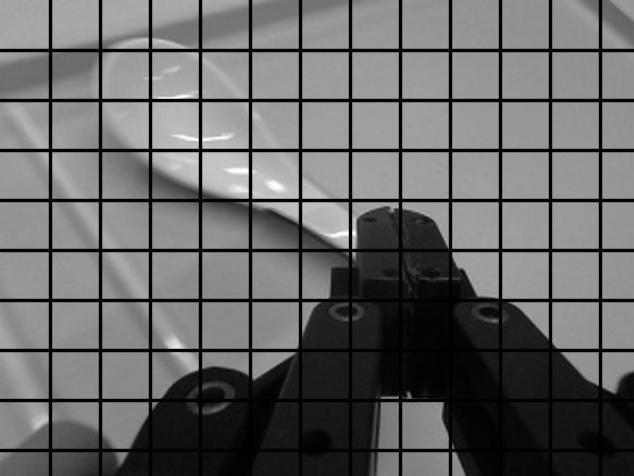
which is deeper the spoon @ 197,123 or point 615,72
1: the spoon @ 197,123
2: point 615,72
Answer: 2
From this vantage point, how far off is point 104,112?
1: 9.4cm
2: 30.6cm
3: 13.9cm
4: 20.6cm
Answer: 3
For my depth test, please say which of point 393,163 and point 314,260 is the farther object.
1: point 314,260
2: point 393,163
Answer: 2
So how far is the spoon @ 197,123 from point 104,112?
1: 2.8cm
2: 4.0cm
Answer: 1
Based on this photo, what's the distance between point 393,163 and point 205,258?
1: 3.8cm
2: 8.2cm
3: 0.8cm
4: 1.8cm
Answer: 2
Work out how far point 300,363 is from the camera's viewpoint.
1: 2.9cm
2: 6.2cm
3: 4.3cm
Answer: 2
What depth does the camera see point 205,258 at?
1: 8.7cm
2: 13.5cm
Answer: 2
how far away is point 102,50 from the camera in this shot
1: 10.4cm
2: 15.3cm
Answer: 2
